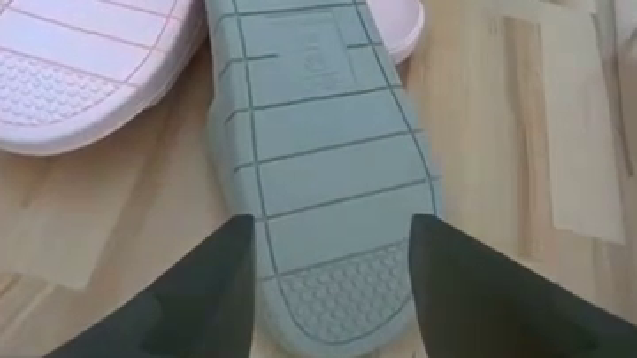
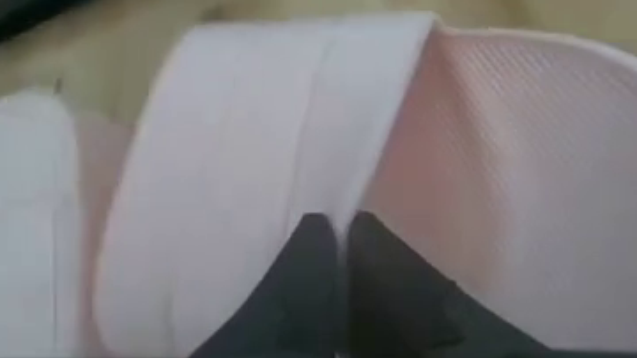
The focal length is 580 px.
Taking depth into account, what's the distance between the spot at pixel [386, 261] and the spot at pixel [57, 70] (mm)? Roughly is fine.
271
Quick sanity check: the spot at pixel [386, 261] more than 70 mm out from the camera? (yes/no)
Yes
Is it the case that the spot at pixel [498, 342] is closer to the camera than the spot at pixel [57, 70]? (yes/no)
Yes
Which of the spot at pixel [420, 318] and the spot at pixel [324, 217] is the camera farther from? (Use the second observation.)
spot at pixel [324, 217]
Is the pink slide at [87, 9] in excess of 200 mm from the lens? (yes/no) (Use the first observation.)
Yes
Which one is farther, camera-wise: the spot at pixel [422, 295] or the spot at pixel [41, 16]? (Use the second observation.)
spot at pixel [41, 16]
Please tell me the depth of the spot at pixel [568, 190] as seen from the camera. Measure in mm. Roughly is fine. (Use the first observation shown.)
351
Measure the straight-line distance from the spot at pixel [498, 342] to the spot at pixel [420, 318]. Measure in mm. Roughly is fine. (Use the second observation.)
9
